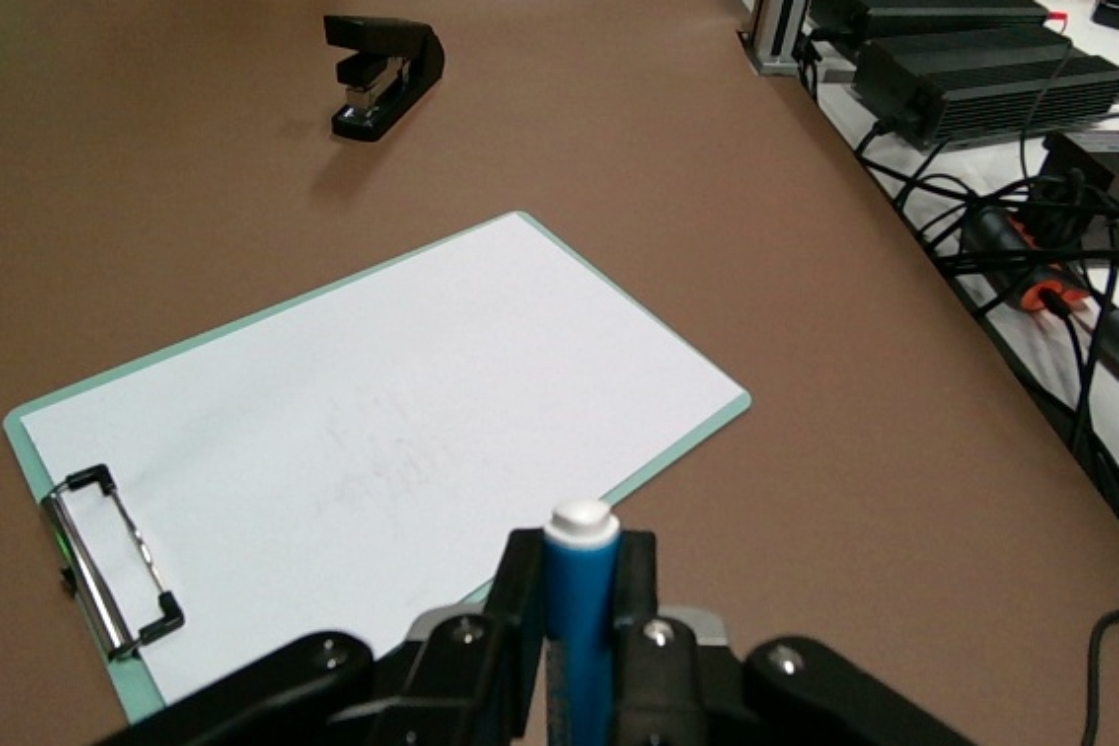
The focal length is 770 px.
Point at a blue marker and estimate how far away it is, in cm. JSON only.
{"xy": [581, 535], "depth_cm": 14.3}
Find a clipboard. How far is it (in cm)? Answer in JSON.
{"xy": [326, 462], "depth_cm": 36.6}
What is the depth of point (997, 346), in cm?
51.0
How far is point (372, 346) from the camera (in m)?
0.427
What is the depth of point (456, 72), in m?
0.690
